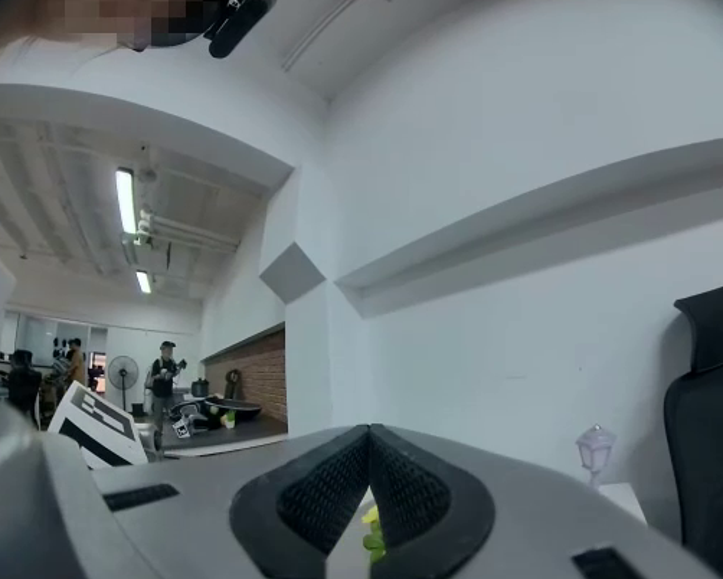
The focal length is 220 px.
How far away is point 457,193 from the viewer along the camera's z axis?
0.580 m

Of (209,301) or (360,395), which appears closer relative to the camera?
(360,395)

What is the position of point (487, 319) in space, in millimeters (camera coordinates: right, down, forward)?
(383, 83, 599)

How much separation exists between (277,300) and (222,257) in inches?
114.54

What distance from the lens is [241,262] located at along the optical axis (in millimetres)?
2446

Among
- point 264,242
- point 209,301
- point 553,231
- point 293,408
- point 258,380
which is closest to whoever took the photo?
point 553,231

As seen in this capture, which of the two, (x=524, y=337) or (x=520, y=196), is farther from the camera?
(x=524, y=337)

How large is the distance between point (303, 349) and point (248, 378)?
61.40 inches

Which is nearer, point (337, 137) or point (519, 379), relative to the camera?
point (519, 379)

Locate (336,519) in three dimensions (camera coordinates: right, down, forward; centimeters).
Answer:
(-1.3, 10.2, 6.6)

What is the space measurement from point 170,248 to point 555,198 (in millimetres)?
4551

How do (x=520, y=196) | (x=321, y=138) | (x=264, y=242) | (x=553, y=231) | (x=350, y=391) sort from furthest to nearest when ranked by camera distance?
(x=321, y=138) → (x=264, y=242) → (x=350, y=391) → (x=553, y=231) → (x=520, y=196)

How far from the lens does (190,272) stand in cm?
388.3

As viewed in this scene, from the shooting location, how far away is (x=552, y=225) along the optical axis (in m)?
0.506

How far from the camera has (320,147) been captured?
129.7 cm

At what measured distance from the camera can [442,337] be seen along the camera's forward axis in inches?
27.11

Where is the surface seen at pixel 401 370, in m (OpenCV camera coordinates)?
(0.150, 0.307, 0.775)

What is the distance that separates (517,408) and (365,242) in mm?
743

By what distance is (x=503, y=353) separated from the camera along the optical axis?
542 millimetres

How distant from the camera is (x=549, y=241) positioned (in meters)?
0.507

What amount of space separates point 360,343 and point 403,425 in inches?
14.99

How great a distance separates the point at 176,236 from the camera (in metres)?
2.461

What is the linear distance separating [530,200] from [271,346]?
6.099ft
